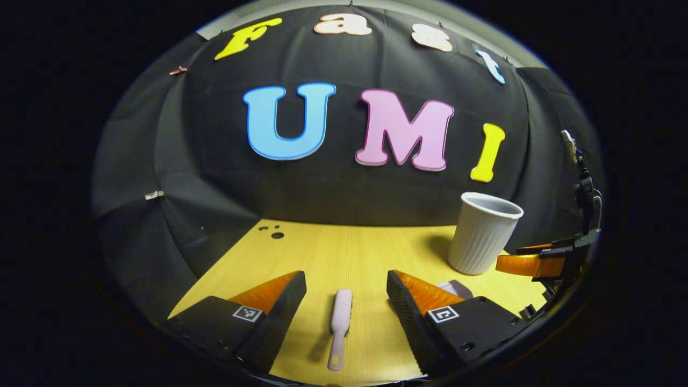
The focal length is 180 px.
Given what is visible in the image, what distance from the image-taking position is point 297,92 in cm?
43.7

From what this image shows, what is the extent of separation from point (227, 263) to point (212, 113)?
2.083 ft

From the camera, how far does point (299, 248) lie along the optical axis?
571 mm

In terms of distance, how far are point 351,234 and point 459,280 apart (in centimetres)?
45.9

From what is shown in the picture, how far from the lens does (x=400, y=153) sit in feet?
1.779

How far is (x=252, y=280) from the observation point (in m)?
0.383

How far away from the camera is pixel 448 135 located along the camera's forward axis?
18.87 inches

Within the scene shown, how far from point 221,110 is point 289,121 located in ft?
1.013

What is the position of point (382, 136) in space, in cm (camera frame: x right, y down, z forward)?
(12.5, -22.1, 51.2)

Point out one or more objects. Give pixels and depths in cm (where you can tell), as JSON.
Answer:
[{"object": "small pale-lilac broom", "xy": [340, 325]}, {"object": "yellow wooden desktop", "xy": [349, 252], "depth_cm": 55.9}, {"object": "dustpan", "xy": [457, 287]}]

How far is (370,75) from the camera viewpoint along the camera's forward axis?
15.97 inches

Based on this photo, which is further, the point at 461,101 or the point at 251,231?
the point at 251,231

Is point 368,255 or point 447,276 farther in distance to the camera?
point 368,255

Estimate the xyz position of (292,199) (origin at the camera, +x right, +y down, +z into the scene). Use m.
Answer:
(-0.207, 0.009, 0.665)

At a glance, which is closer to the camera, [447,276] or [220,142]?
[447,276]

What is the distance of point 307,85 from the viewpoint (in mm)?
425

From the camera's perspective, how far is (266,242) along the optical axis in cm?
59.3

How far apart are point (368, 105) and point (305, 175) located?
0.350 meters
